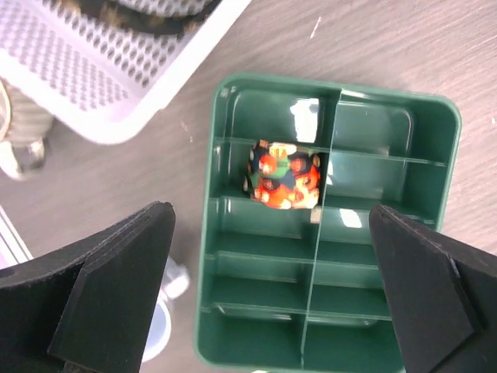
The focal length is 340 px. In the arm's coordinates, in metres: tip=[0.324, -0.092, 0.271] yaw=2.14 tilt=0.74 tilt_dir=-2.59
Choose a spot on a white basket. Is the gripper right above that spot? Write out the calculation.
White basket: at (102, 79)
Spot straight below the gripper: (270, 159)
Gap right in the picture: about -0.176 m
Gap up in the picture: about 0.079 m
Picture right, in the arm's axes = (cos(yaw), sin(yaw)) = (cos(2.14), sin(2.14)) = (-0.539, 0.842)
Picture up, in the arm's axes = (-sin(yaw), cos(yaw)) = (-0.842, -0.539)
Move = gap right * picture right + gap up * picture up = -0.176 * (-0.539, 0.842) + 0.079 * (-0.842, -0.539) = (0.028, -0.191) m
Goal = tip + move = (0.324, -0.092) + (0.028, -0.191) = (0.352, -0.283) m
Length of the move = sqrt(0.028^2 + (-0.191)^2) = 0.193 m
Lined up (within 0.02 m)? 0.193 >= 0.02, so no
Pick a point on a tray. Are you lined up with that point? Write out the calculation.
Tray: at (292, 301)
Spot straight below the gripper: (270, 159)
Gap right in the picture: about 0.024 m
Gap up in the picture: about -0.163 m
Picture right, in the arm's axes = (cos(yaw), sin(yaw)) = (cos(2.14), sin(2.14)) = (-0.539, 0.842)
Picture up, in the arm's axes = (-sin(yaw), cos(yaw)) = (-0.842, -0.539)
Move = gap right * picture right + gap up * picture up = 0.024 * (-0.539, 0.842) + (-0.163) * (-0.842, -0.539) = (0.124, 0.108) m
Goal = tip + move = (0.324, -0.092) + (0.124, 0.108) = (0.448, 0.016) m
Length of the move = sqrt(0.124^2 + 0.108^2) = 0.164 m
Lined up (within 0.02 m)? 0.164 >= 0.02, so no
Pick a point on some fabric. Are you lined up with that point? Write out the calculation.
Fabric: at (282, 179)
Spot straight below the gripper: (270, 159)
Gap right in the picture: about 0.011 m
Gap up in the picture: about -0.020 m
Picture right, in the arm's axes = (cos(yaw), sin(yaw)) = (cos(2.14), sin(2.14)) = (-0.539, 0.842)
Picture up, in the arm's axes = (-sin(yaw), cos(yaw)) = (-0.842, -0.539)
Move = gap right * picture right + gap up * picture up = 0.011 * (-0.539, 0.842) + (-0.020) * (-0.842, -0.539) = (0.011, 0.020) m
Goal = tip + move = (0.324, -0.092) + (0.011, 0.020) = (0.335, -0.072) m
Length of the move = sqrt(0.011^2 + 0.020^2) = 0.023 m
Lined up (within 0.02 m)? 0.023 >= 0.02, so no
